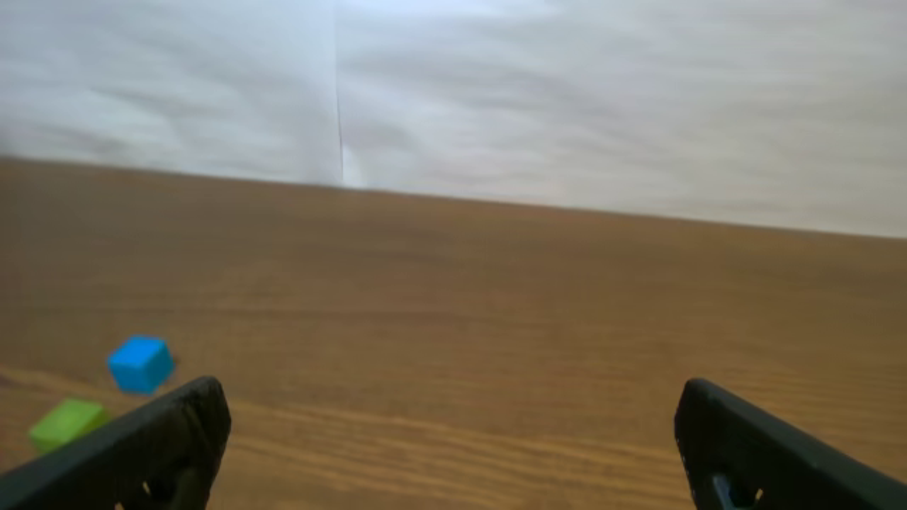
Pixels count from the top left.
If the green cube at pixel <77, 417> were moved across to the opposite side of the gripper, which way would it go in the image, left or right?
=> right
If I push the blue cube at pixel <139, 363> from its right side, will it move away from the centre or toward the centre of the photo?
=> away from the centre
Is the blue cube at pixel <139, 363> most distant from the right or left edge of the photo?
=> right
